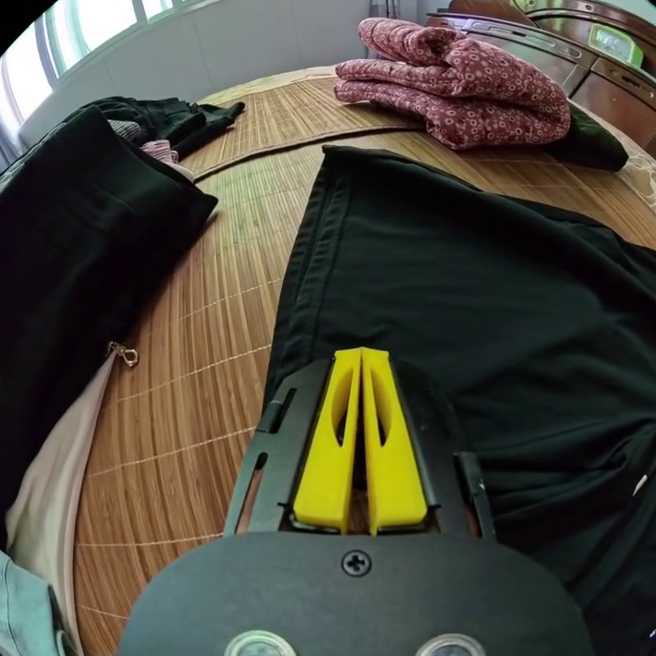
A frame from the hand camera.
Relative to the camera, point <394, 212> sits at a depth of 22.9 cm.
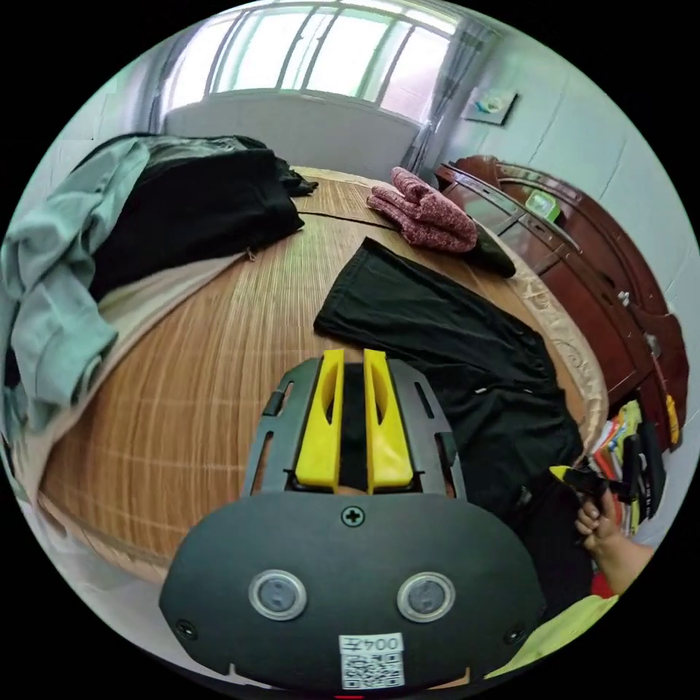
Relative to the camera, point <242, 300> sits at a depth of 27.7 cm.
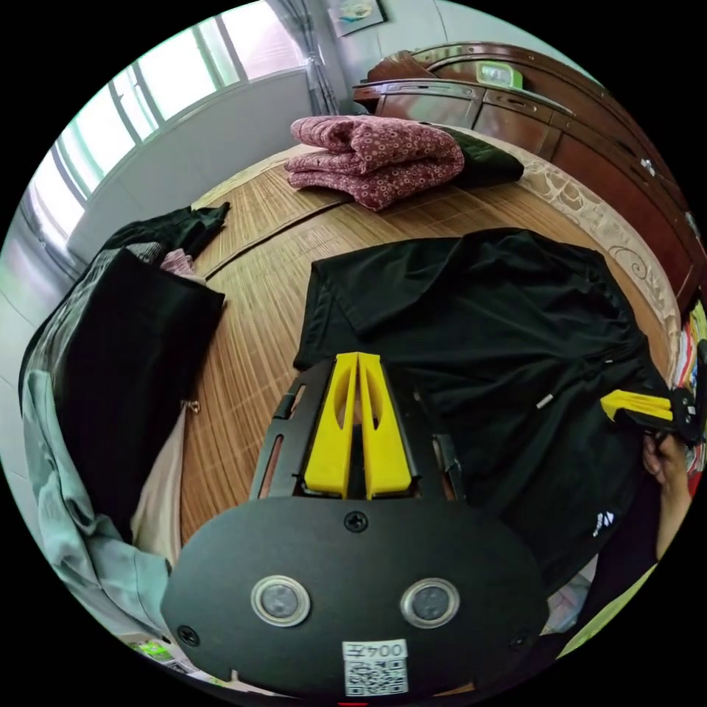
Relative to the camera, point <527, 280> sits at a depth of 21.7 cm.
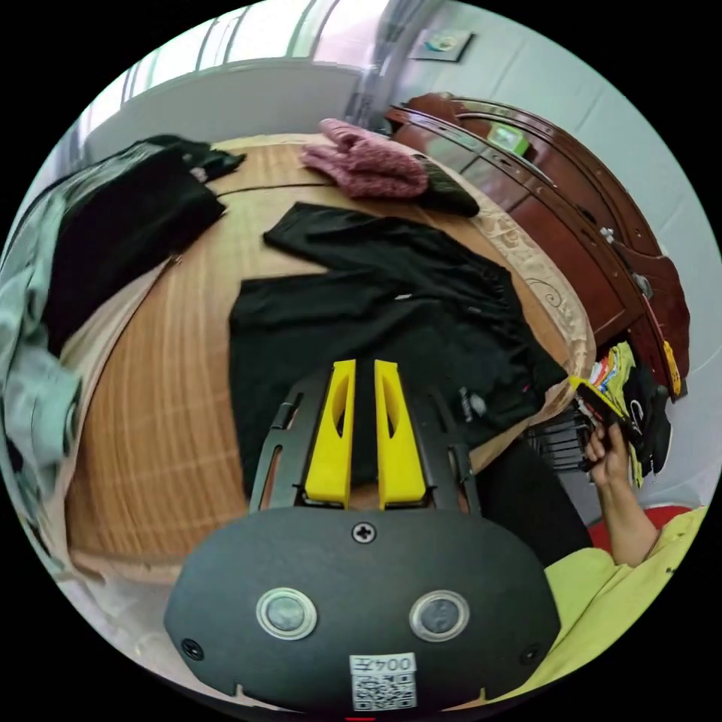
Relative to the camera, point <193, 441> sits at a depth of 17.9 cm.
